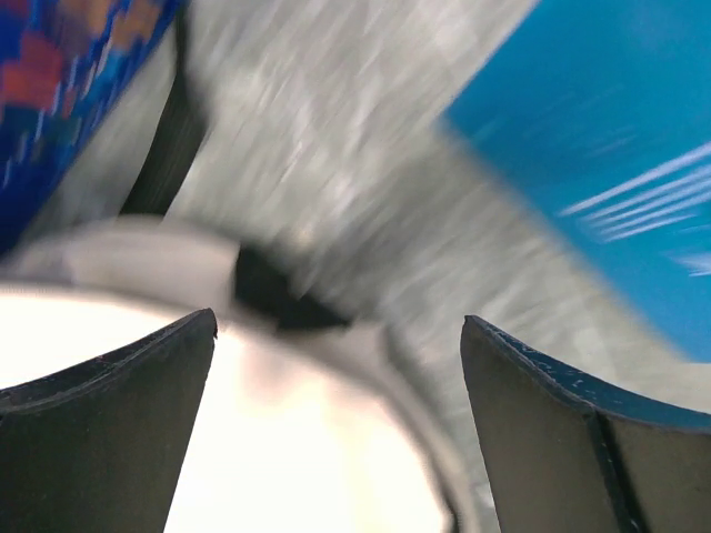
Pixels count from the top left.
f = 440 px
Prompt: Find the distance between the surface at (251, 213) and the camera.
1: 780 mm 2: 553 mm 3: 392 mm 4: 278 mm
Response: 4: 278 mm

Prompt: distance camera the surface at (263, 187)
1: 276 mm 2: 501 mm 3: 152 mm 4: 84 mm
Response: 1: 276 mm

Prompt: Report the depth value at the surface at (19, 62).
1: 187 mm 2: 295 mm 3: 734 mm 4: 465 mm
Response: 1: 187 mm

